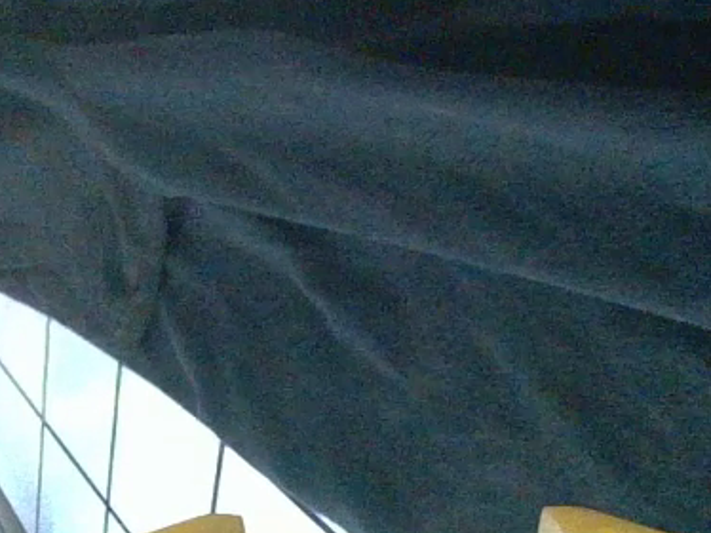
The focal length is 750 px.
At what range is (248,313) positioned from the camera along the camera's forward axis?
28.7 centimetres

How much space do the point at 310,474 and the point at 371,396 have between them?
0.146ft

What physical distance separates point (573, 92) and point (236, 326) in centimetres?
16.7

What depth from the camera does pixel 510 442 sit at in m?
0.198

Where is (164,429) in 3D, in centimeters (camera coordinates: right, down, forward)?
(-9.0, 7.7, 35.6)

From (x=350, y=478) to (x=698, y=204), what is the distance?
143 millimetres

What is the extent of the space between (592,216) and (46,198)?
1.017 feet

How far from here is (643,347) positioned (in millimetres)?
168

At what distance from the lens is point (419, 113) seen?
0.648ft

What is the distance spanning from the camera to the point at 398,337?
0.228m

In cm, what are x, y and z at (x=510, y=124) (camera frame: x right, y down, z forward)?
(3.7, -3.4, 17.9)

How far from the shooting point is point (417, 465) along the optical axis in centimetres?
22.4

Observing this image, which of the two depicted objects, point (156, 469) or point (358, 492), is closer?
point (358, 492)

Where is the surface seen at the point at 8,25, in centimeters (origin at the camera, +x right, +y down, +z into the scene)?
(-19.6, -13.6, 42.9)

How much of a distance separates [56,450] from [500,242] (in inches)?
14.82

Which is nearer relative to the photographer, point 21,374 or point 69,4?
point 69,4

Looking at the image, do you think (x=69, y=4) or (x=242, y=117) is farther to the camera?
(x=69, y=4)

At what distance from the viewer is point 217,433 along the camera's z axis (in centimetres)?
30.7

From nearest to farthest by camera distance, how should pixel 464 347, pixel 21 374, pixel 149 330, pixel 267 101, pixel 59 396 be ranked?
1. pixel 464 347
2. pixel 267 101
3. pixel 149 330
4. pixel 59 396
5. pixel 21 374

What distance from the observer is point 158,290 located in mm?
332

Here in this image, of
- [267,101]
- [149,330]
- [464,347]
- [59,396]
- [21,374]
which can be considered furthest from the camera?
[21,374]

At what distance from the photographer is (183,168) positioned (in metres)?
0.277

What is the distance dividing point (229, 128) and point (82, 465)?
27.3cm
